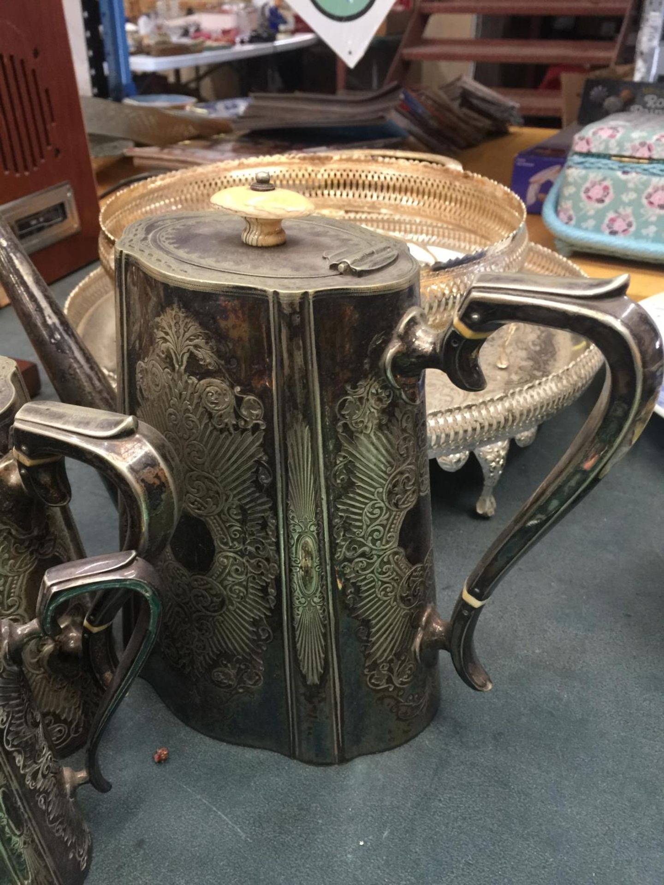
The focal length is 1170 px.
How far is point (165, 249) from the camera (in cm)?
45.1
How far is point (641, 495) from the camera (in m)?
0.69
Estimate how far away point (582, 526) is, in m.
0.66
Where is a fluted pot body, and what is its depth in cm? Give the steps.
Position in the image: (285, 482)
Edges: (241, 221), (325, 761)
Apparent size = √((325 − 241)² + (761 − 221)²) = 546 px
Real size ≈ 21.5 cm
Depth = focal length × real size ÷ apparent size = 1170 × 21.5 ÷ 546 = 46.1 cm
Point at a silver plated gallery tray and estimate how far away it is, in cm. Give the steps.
Position in the image: (454, 412)
Edges: (74, 324), (578, 395)
Apparent size = √((578 − 74)² + (395 − 324)²) = 509 px
Real size ≈ 28.4 cm
Depth = focal length × real size ÷ apparent size = 1170 × 28.4 ÷ 509 = 65.3 cm
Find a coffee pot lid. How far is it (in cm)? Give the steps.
Position in the image: (263, 230)
Edges: (122, 235), (414, 259)
Apparent size = √((414 − 122)² + (259 − 235)²) = 293 px
Real size ≈ 11.1 cm
Depth = focal length × real size ÷ apparent size = 1170 × 11.1 ÷ 293 = 44.3 cm
